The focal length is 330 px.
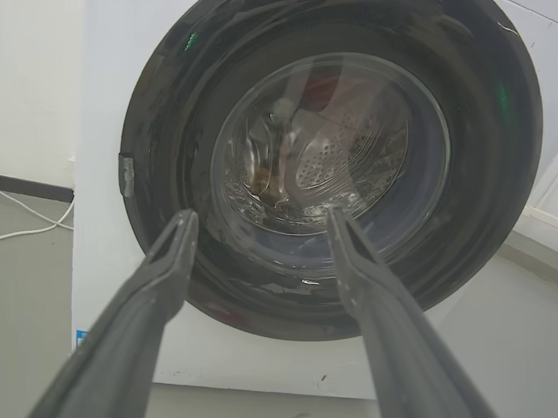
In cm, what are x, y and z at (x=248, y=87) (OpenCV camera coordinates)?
(-3.5, -13.8, 37.0)

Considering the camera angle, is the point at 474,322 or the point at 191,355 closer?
the point at 191,355

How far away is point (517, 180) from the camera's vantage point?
1.371ft

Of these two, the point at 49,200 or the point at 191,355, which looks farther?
the point at 49,200

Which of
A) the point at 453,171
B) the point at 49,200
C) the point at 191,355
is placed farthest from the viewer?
the point at 49,200

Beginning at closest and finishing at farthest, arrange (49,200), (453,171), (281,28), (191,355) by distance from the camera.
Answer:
(281,28) → (453,171) → (191,355) → (49,200)

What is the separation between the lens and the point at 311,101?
417mm

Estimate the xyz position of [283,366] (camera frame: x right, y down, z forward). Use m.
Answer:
(0.008, 0.297, 0.630)

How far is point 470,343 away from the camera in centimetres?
98.4

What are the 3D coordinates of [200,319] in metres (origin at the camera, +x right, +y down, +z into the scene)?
(-0.128, 0.181, 0.543)

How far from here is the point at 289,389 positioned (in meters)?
0.670

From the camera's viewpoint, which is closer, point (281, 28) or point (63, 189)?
point (281, 28)

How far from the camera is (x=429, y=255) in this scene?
0.484m

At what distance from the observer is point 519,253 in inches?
62.92

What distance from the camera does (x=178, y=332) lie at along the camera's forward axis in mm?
554

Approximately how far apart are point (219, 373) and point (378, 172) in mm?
466

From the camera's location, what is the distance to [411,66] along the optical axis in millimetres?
365

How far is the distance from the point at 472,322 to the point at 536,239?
0.884 m

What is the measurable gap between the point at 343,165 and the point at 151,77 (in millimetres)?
280

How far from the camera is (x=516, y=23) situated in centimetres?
39.4

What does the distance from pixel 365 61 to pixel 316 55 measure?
5.8 cm

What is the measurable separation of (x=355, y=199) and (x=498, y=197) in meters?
0.187

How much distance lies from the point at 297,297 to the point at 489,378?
0.716 metres
